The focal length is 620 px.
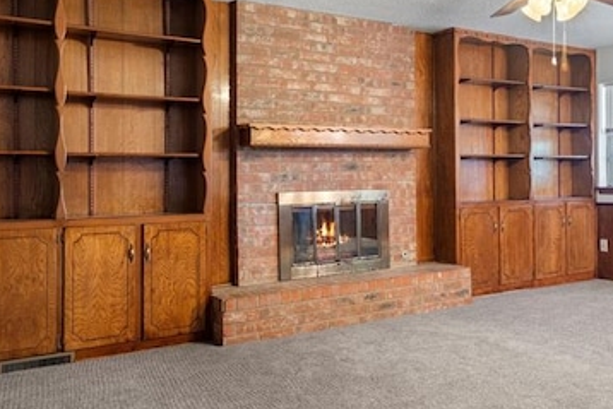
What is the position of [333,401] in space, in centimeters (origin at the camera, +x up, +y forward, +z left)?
(-100, 329, -15)

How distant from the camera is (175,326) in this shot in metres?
4.55

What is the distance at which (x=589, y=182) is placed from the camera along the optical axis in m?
6.33

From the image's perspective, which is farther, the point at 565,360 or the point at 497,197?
the point at 497,197

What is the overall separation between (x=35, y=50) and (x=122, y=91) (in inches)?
23.4

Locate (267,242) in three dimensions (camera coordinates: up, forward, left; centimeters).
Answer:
(-29, 505, 29)

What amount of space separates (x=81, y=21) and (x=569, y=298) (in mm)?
4559

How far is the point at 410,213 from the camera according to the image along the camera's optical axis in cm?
567

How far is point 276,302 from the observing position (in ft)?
15.2

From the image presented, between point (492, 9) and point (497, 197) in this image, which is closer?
point (492, 9)

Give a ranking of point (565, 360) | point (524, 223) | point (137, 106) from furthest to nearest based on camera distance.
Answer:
point (524, 223)
point (137, 106)
point (565, 360)

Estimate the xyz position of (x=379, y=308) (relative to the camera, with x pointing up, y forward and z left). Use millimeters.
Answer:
(-819, 4984, -586)

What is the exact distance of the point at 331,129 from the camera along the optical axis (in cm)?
498

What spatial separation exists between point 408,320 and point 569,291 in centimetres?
191

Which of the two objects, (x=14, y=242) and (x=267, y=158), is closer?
(x=14, y=242)

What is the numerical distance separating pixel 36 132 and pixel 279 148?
1675 millimetres

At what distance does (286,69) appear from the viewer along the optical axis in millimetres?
5063

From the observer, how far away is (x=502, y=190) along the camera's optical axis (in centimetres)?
619

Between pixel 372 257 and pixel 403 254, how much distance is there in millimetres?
362

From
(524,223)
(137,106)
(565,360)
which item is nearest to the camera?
(565,360)

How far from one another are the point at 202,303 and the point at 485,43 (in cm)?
362

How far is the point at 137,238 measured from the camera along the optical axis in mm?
4390

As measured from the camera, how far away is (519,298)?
555cm
